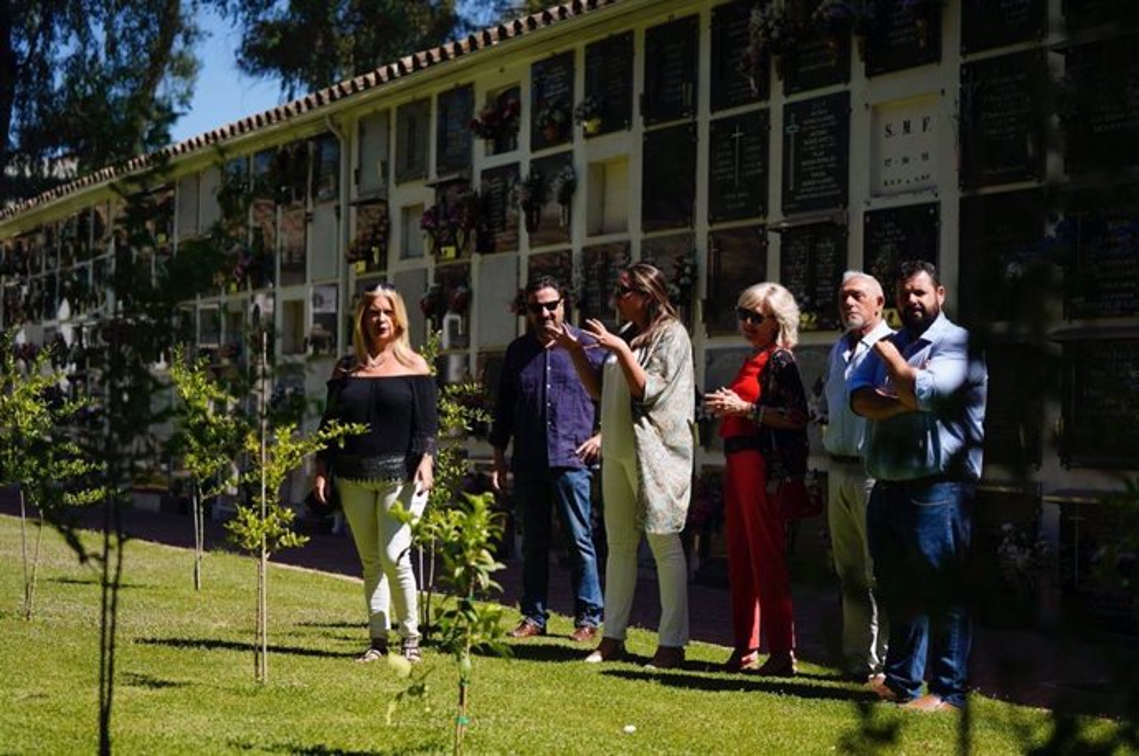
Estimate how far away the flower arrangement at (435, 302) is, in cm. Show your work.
Opposite edges: (434, 284), (434, 320)
Real span ≈ 37.8 cm
Apparent span = 320 − 284 = 36 px
Focal length ≈ 1730 px
Distance from the camera = focal length × real span ÷ apparent span = 1730 × 37.8 ÷ 36 = 1816.5 cm
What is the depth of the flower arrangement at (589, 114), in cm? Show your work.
Opposite edges: (589, 96), (589, 136)
Real span ≈ 36.4 cm
Apparent span = 136 − 96 = 40 px
Distance from the camera = focal length × real span ÷ apparent span = 1730 × 36.4 ÷ 40 = 1574.3 cm
